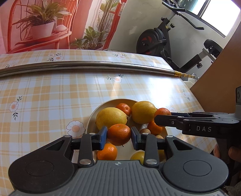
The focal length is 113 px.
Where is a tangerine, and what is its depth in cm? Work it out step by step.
Location: (118, 134)
Opposite edges: (119, 123), (119, 145)
Size in pixels = 145 − 123 = 22 px
True size ≈ 2.7 cm
Distance = focal length × true size ÷ size in pixels = 113 × 2.7 ÷ 22 = 13.9 cm
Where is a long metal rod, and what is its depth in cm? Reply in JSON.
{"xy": [90, 65], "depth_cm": 32.9}
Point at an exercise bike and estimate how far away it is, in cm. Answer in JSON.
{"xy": [158, 40], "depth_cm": 104.8}
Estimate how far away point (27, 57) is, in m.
0.29
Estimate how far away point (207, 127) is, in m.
0.10
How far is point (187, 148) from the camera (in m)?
0.07
